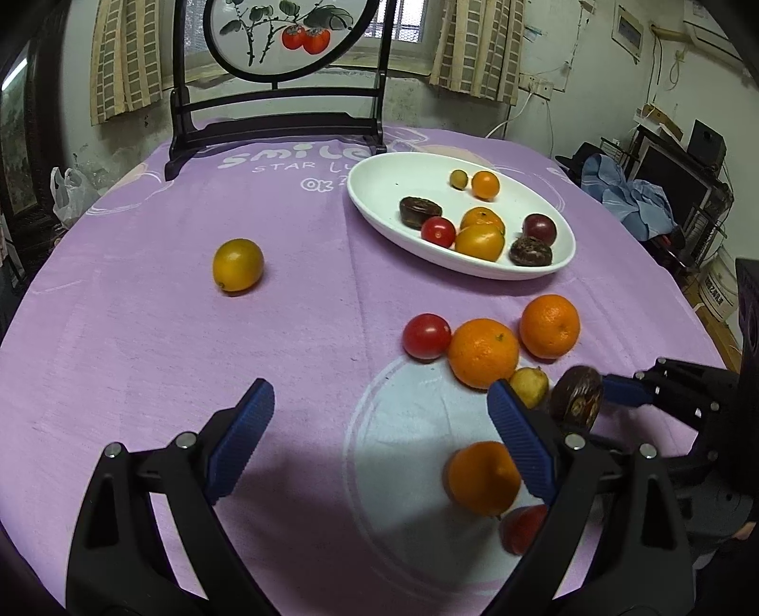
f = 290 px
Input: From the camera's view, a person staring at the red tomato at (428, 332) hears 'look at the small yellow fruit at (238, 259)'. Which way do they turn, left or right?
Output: left
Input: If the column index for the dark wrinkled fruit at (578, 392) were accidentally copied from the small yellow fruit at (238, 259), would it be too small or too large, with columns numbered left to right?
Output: too small
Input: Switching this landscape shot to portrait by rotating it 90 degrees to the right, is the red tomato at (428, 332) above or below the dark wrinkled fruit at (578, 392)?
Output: above
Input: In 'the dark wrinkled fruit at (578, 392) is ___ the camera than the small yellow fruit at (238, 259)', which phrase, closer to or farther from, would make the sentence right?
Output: closer to
